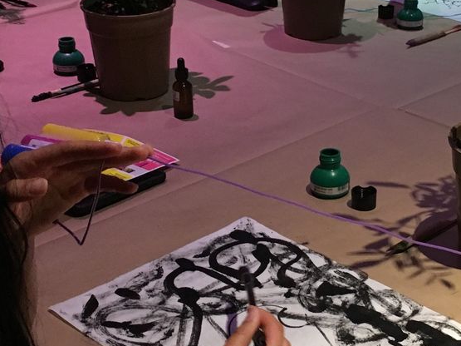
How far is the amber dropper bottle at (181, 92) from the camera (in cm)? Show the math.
Edge pixels: (180, 57), (183, 120)
Real size ≈ 11.0 cm
Size in pixels = √((183 − 180)² + (120 − 57)²) = 63 px
Focal length ≈ 950 px
Depth = focal length × real size / size in pixels = 950 × 11.0 / 63 = 165.9 cm
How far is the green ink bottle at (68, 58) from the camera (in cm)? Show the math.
Edge pixels: (68, 36), (68, 76)
Real size ≈ 7.7 cm
Size in pixels = 76 − 36 = 40 px
Depth = focal length × real size / size in pixels = 950 × 7.7 / 40 = 182.9 cm
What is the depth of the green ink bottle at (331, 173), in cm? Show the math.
Edge pixels: (328, 147), (328, 199)
Real size ≈ 7.6 cm
Size in pixels = 199 − 147 = 52 px
Depth = focal length × real size / size in pixels = 950 × 7.6 / 52 = 138.8 cm
